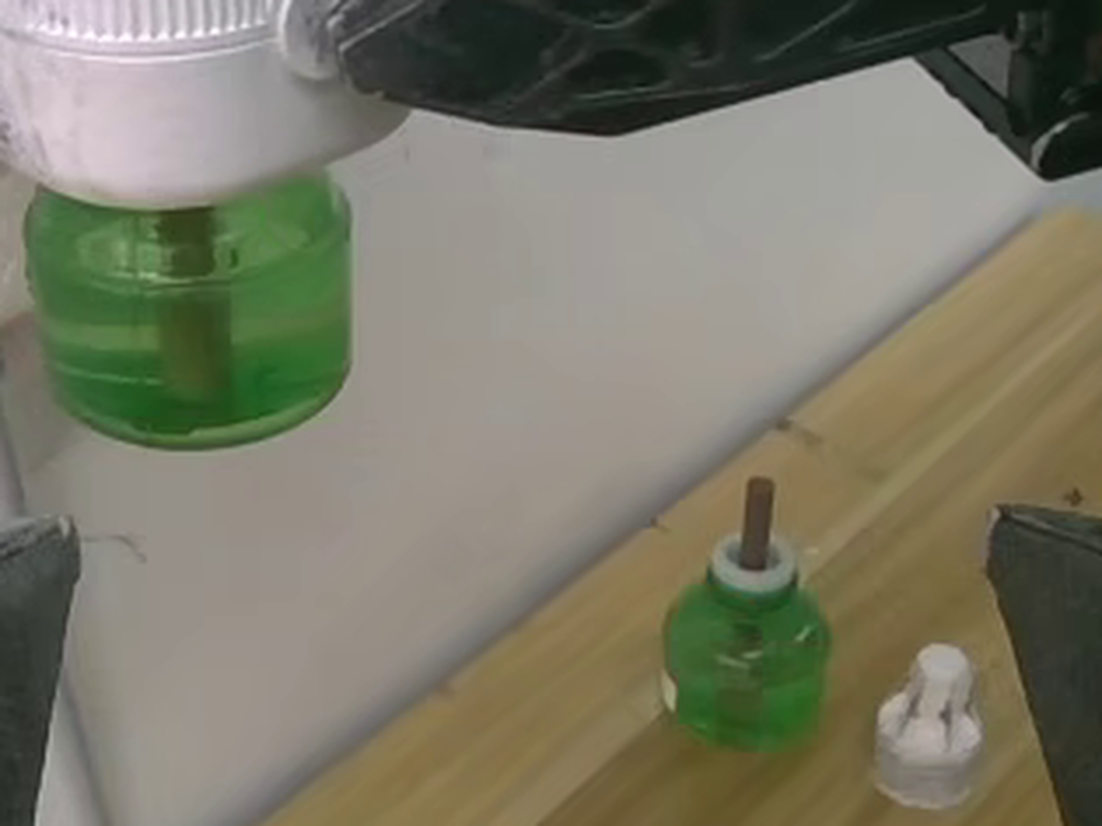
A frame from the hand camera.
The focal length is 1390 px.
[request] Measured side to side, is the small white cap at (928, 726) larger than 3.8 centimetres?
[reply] nope
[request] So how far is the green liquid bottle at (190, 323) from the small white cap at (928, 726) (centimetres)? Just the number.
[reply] 24.0
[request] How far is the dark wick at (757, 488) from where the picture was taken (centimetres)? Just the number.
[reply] 34.1
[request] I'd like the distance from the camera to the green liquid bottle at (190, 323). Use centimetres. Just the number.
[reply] 17.1
